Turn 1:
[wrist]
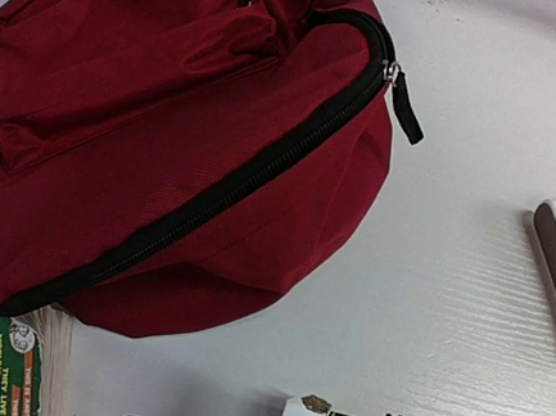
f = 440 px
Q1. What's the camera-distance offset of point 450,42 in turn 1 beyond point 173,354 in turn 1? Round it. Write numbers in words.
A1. Four inches.

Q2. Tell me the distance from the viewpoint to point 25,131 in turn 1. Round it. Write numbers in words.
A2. Eleven inches.

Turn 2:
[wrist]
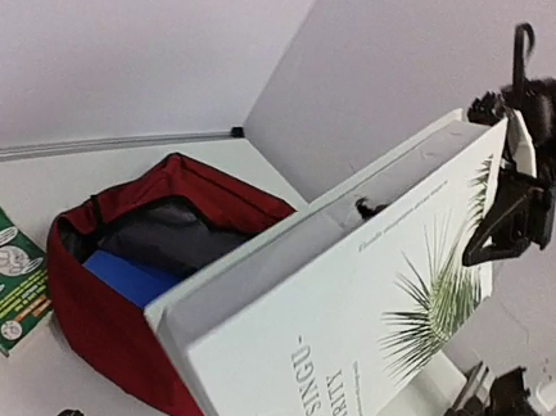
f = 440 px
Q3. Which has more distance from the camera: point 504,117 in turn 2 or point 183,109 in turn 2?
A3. Point 183,109 in turn 2.

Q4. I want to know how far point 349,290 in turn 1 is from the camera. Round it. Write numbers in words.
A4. Ten inches.

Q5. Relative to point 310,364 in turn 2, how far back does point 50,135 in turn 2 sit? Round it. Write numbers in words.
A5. Eighteen inches.

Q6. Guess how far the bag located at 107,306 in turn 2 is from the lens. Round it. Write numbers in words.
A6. Sixteen inches.

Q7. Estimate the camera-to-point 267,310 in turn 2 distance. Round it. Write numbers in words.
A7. Seven inches.

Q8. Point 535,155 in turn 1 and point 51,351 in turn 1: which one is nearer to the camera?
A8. Point 51,351 in turn 1.

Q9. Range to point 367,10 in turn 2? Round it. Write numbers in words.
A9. Thirty-two inches.

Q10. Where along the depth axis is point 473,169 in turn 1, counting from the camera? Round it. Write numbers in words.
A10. Eleven inches.

